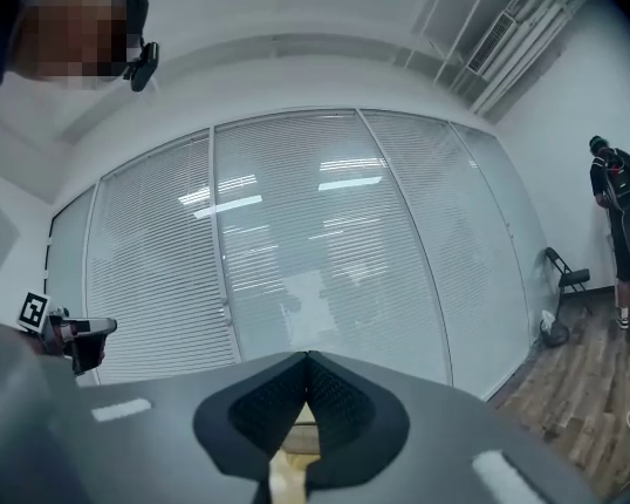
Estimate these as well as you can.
(1) From the camera, how far is pixel [298, 204]?
Solution: 96.7 cm
(2) quick q: pixel [360, 159] farther from cam than pixel [146, 327]?
Solution: yes
(3) Let me know the depth of pixel [224, 332].
Solution: 74.2 cm
